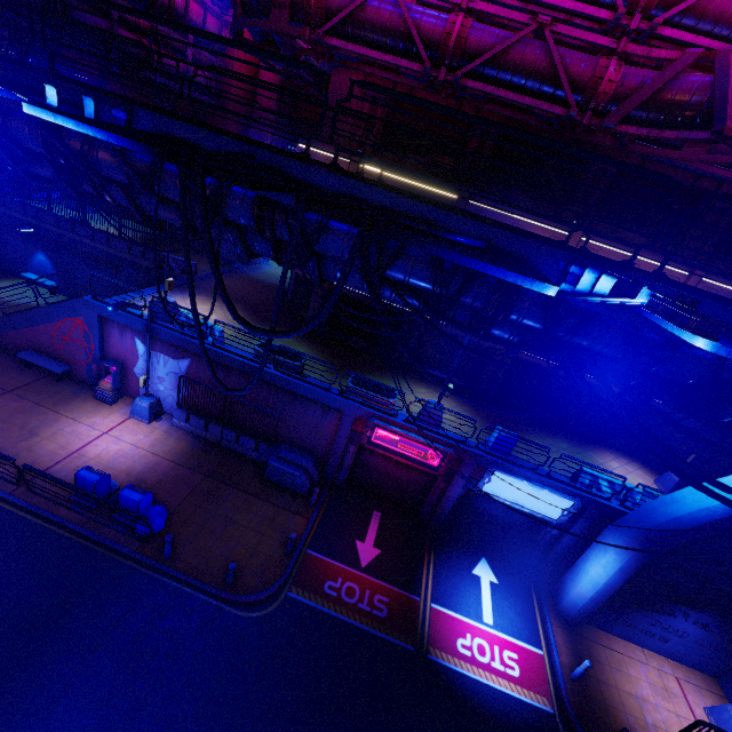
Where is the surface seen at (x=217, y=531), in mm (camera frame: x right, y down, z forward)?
(-5536, 6177, 13680)

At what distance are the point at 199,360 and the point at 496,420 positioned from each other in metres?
14.5

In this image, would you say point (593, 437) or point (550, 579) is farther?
point (593, 437)

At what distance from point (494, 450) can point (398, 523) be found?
5502 mm

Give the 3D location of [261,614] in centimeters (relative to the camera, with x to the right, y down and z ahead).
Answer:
(-339, 807, 1187)

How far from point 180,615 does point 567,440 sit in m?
18.1

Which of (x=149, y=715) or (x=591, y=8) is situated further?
(x=591, y=8)

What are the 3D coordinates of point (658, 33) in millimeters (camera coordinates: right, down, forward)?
(8889, -10107, 11133)

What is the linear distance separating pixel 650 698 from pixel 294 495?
14.9m

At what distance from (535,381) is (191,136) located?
737 inches

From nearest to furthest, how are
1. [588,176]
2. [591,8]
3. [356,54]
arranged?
[591,8] < [356,54] < [588,176]

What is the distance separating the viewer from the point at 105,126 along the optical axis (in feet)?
16.1

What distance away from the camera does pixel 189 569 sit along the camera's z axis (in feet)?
40.2

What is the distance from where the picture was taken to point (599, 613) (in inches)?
569

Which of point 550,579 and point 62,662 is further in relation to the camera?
point 550,579

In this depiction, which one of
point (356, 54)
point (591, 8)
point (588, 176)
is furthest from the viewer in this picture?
point (588, 176)

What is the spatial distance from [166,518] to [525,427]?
1647 cm

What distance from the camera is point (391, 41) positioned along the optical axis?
12.7 metres

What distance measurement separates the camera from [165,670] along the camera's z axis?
1000 cm

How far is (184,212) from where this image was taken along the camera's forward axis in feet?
13.4

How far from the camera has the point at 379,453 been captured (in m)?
17.0

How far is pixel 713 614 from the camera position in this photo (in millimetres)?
13258

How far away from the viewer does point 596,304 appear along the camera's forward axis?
561 centimetres
